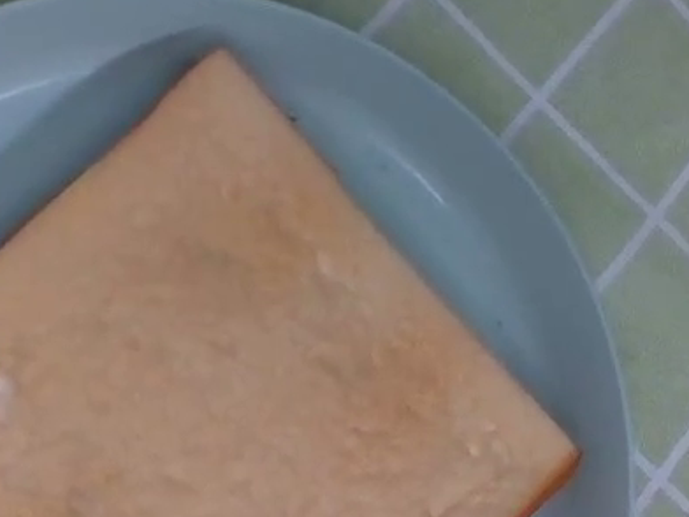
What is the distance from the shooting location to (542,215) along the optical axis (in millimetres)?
341

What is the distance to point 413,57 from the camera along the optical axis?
0.362 metres

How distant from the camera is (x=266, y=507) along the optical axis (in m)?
0.302

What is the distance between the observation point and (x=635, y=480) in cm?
33.3

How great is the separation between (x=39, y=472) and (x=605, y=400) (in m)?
0.122

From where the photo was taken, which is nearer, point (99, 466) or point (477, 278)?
point (99, 466)

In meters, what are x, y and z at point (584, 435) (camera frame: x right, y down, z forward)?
(0.051, 0.038, 0.339)

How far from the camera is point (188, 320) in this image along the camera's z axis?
12.04 inches

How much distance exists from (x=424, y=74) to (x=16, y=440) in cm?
11.7

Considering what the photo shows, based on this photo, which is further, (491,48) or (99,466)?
(491,48)

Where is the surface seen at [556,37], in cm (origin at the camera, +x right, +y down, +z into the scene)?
(5.0, -5.2, 37.8)

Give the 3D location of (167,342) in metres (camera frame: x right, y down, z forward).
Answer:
(-0.034, 0.016, 0.303)

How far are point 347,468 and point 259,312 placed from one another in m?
0.035

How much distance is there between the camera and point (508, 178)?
341 millimetres

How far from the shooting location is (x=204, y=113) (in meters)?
0.318

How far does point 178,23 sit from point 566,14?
0.103 meters

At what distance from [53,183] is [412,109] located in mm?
78

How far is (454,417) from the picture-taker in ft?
1.058

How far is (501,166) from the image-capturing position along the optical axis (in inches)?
13.43

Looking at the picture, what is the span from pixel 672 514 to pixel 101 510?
5.38 inches

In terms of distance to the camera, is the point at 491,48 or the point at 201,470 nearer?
the point at 201,470
